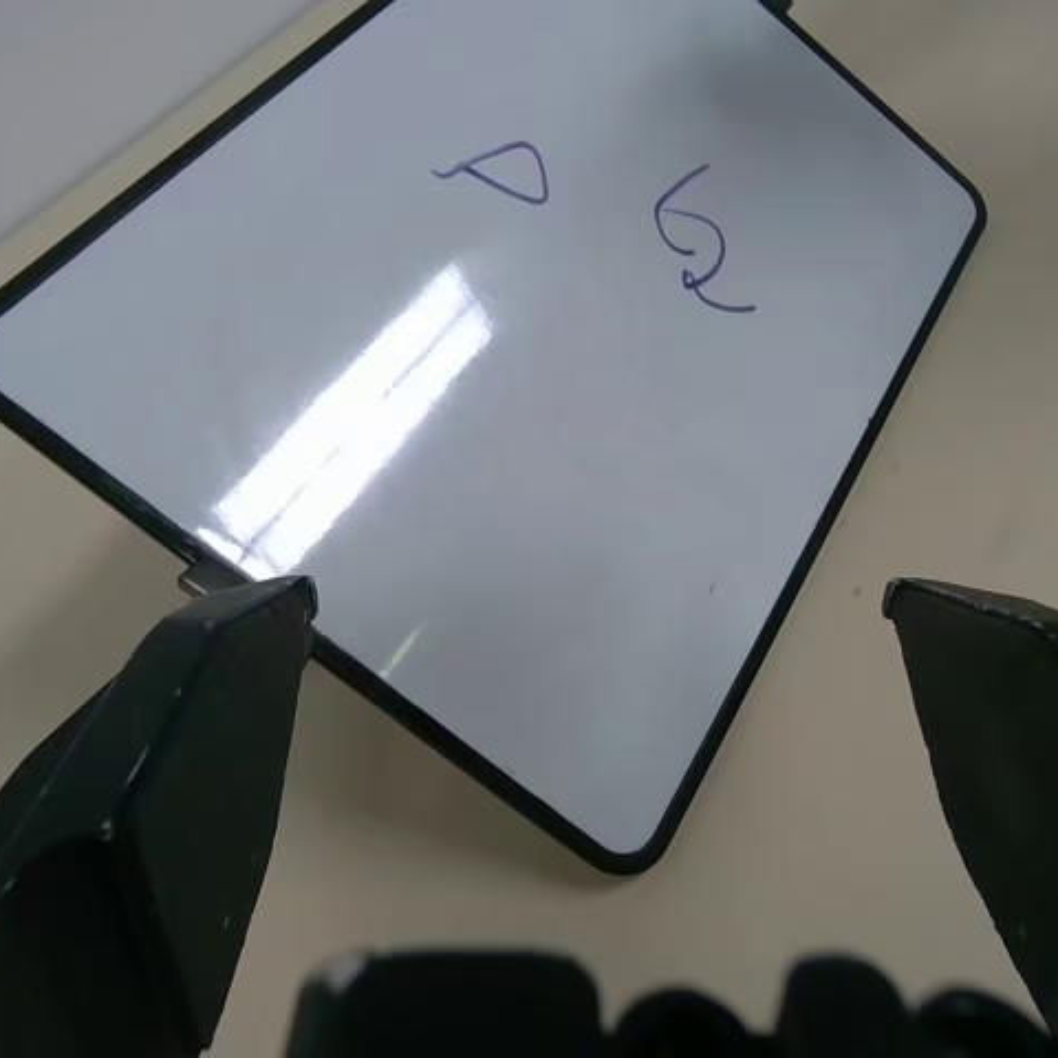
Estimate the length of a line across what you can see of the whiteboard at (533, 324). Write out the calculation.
True span: about 19.7 cm
Endpoints: (241, 105), (819, 539)
Span in the image = sqrt((819 - 241)^2 + (539 - 105)^2) = 723 px
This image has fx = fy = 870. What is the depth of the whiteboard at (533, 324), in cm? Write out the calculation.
Depth = focal length * true span / span in the image = 870 * 19.7 / 723 = 23.7 cm
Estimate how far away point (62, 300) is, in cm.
19.3
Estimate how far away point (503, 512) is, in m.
0.219
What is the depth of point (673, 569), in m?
0.231
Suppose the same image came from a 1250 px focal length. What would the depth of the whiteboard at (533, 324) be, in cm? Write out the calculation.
Depth = focal length * true span / span in the image = 1250 * 19.7 / 723 = 34.1 cm
